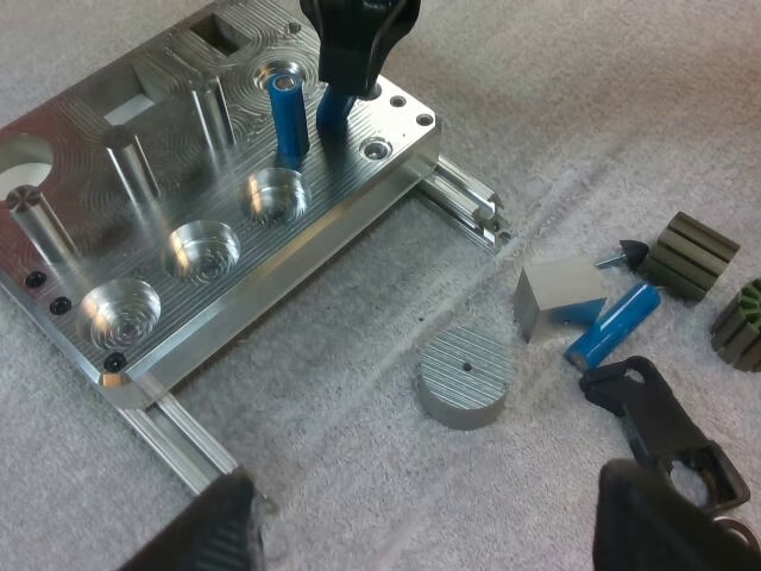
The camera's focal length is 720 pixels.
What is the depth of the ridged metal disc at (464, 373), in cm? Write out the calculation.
Real size ≈ 5.3 cm
Opposite edges: (446, 425), (479, 333)
Size in pixels = √((479 - 446)² + (425 - 333)²) = 98 px
Distance = focal length · real size / size in pixels = 720 · 5.3 / 98 = 38.9 cm
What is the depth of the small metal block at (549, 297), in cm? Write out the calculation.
Real size ≈ 5.2 cm
Opposite edges: (514, 307), (601, 284)
Size in pixels = √((601 - 514)² + (307 - 284)²) = 90 px
Distance = focal length · real size / size in pixels = 720 · 5.2 / 90 = 41.6 cm
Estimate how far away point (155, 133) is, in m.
0.426
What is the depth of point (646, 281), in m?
0.446
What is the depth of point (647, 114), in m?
0.520
